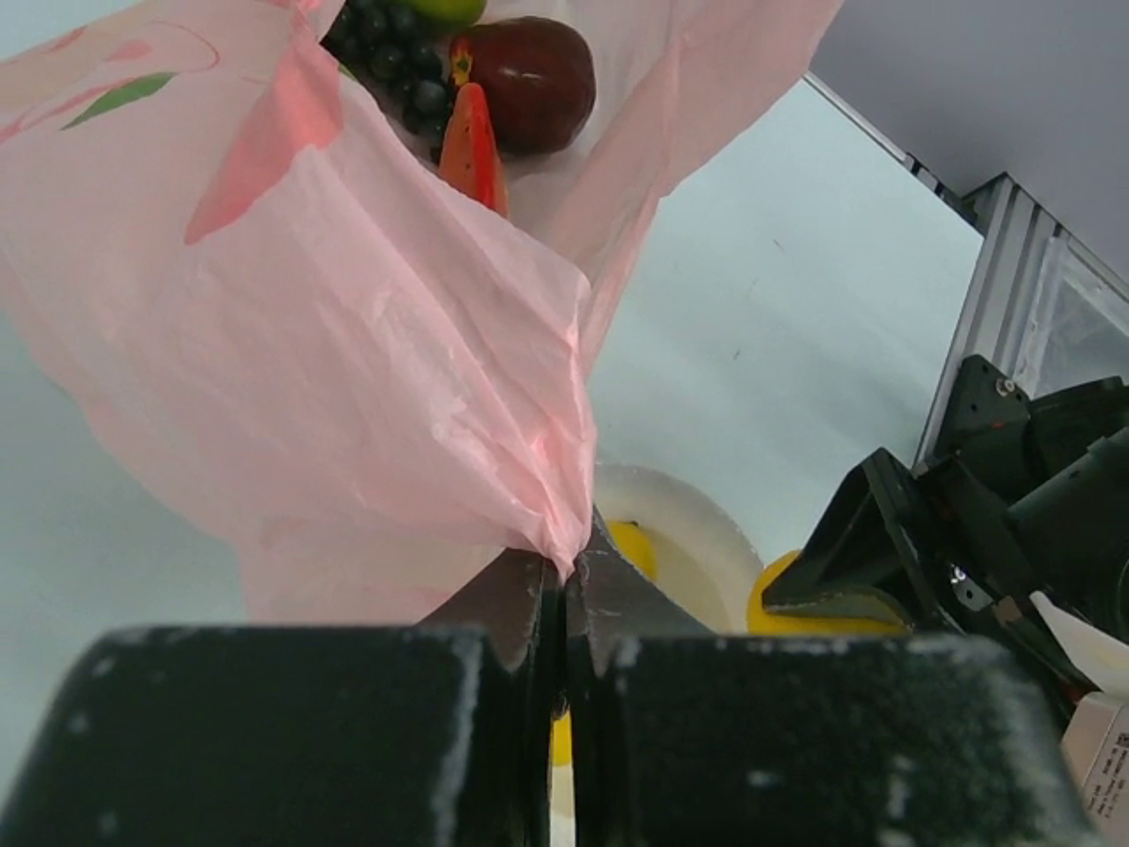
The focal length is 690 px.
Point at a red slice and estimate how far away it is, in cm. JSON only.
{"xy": [473, 150], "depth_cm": 36.0}
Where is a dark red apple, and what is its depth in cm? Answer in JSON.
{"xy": [528, 78], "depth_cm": 38.9}
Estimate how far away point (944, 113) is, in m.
0.625
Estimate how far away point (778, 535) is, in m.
0.448
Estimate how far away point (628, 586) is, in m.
0.095
